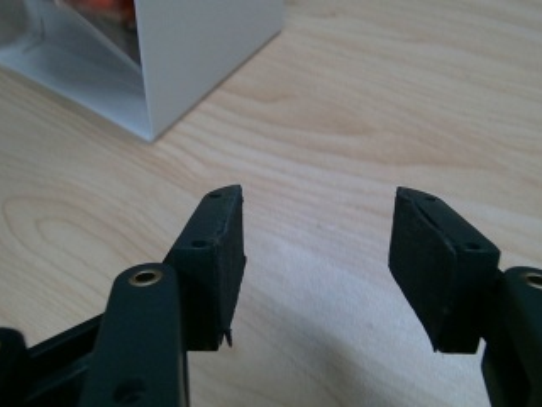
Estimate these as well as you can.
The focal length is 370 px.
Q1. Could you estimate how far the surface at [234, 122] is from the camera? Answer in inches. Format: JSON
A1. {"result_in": 7.8}

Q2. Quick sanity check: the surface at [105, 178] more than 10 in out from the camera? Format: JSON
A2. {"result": false}

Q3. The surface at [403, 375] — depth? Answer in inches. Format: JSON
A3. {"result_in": 4.9}

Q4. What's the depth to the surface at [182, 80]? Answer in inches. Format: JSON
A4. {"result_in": 7.3}

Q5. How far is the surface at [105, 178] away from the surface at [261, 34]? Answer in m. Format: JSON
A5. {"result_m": 0.128}

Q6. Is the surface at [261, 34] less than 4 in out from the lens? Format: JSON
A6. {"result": false}

